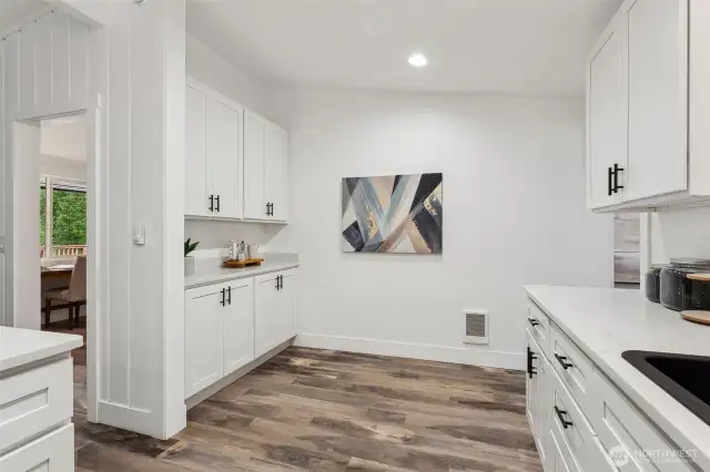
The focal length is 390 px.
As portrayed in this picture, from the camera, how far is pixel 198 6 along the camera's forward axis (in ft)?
8.54

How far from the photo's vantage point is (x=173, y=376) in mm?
2318

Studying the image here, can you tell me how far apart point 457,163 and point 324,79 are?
4.91 ft

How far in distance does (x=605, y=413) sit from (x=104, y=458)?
7.74 ft

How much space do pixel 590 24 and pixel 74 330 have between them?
5845mm

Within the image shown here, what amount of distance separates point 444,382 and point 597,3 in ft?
8.93

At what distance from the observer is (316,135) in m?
4.06

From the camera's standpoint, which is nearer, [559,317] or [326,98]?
[559,317]

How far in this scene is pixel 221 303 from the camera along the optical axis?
281cm

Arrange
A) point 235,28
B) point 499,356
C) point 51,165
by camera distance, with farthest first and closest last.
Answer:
point 51,165, point 499,356, point 235,28

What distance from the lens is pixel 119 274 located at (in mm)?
2387

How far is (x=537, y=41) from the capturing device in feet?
8.38

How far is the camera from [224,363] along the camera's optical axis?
9.39 feet

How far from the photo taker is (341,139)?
13.1 feet

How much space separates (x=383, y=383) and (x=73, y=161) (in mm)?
5398

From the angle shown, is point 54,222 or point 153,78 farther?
point 54,222

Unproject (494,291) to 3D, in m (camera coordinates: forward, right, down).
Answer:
(3.57, 1.27, 0.51)

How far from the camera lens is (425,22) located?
2.48m

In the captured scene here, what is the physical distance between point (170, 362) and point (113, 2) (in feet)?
7.19

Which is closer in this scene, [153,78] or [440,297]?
[153,78]

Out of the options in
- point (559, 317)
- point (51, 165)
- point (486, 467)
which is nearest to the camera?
point (559, 317)

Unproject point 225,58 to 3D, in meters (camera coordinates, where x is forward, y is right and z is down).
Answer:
(3.47, -1.15, -1.58)

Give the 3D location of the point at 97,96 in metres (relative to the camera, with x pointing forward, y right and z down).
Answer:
(2.42, -1.60, -0.86)
